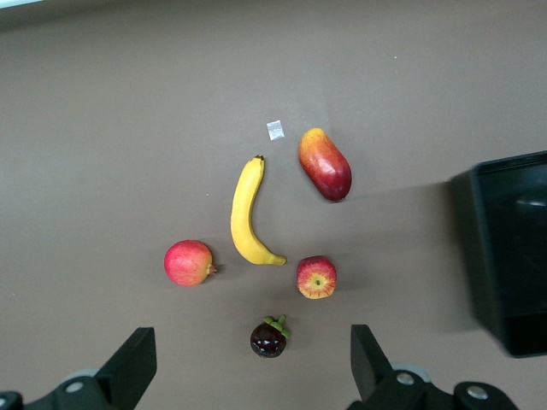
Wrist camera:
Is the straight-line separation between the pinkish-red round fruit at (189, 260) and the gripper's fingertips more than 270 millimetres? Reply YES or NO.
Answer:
YES.
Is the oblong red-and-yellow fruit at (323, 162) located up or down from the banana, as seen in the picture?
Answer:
up
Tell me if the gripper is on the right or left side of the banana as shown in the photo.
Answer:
right
